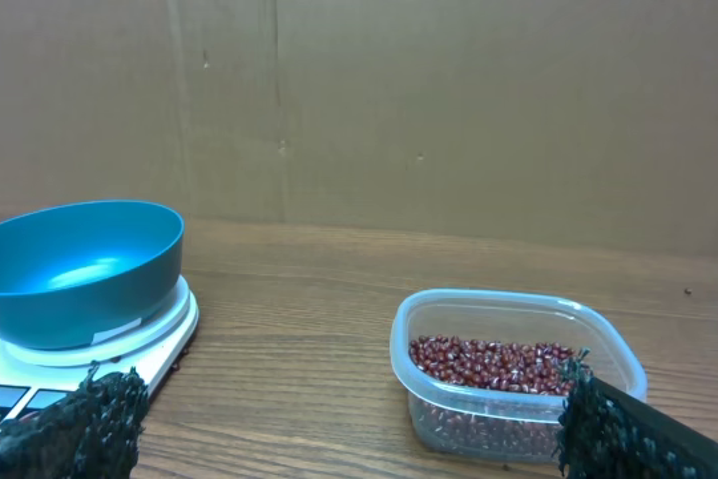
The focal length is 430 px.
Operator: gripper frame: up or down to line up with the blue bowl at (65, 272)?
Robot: down
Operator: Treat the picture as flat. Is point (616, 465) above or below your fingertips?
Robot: below
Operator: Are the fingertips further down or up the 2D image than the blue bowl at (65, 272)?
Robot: down
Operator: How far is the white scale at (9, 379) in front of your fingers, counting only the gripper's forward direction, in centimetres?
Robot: approx. 16.8 cm
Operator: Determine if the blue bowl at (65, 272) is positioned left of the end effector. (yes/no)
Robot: yes
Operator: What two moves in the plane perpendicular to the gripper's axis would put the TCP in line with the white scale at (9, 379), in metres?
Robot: 0.257 m to the left, 0.154 m down
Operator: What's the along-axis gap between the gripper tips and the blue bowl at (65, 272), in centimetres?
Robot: approx. 27.8 cm
